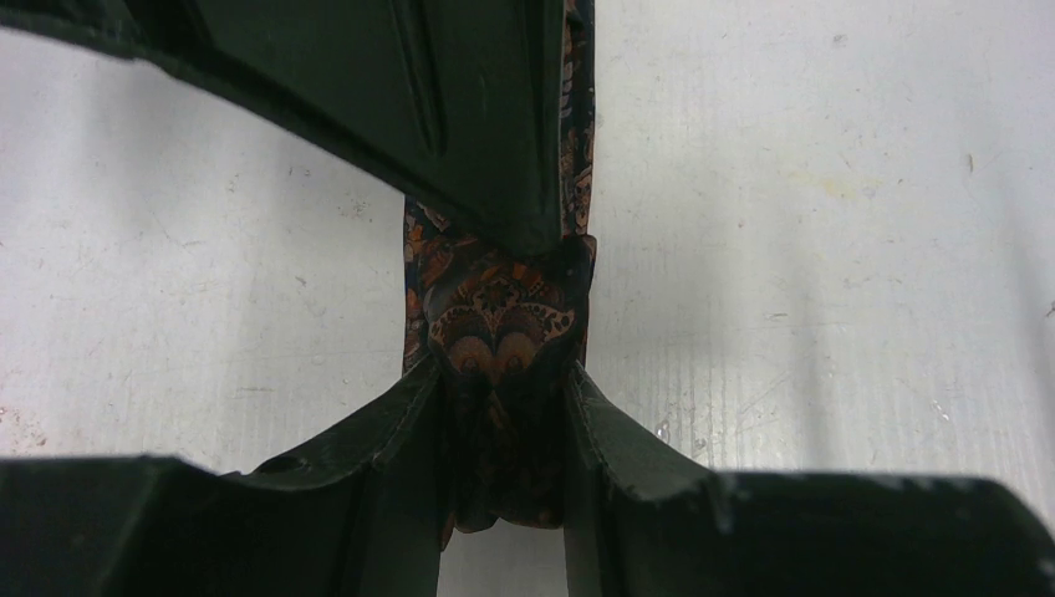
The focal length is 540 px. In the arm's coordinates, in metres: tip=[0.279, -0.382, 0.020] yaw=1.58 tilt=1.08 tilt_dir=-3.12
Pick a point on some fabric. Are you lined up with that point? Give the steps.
Fabric: at (495, 305)
Where the gripper would land, going straight down: (506, 366)
Gap right in the picture ≈ 0.000 m
Gap up in the picture ≈ 0.012 m
Picture right, in the arm's axes = (cos(yaw), sin(yaw)) = (cos(1.58), sin(1.58)) = (-0.009, 1.000)
Picture up, in the arm's axes = (-sin(yaw), cos(yaw)) = (-1.000, -0.009)
Move = gap right * picture right + gap up * picture up = 0.000 * (-0.009, 1.000) + 0.012 * (-1.000, -0.009) = (-0.012, 0.000) m
Goal = tip + move = (0.279, -0.382) + (-0.012, 0.000) = (0.267, -0.382) m
Distance to move = sqrt((-0.012)^2 + 0.000^2) = 0.012 m
Lined up (within 0.02 m)? 0.012 < 0.02, so yes
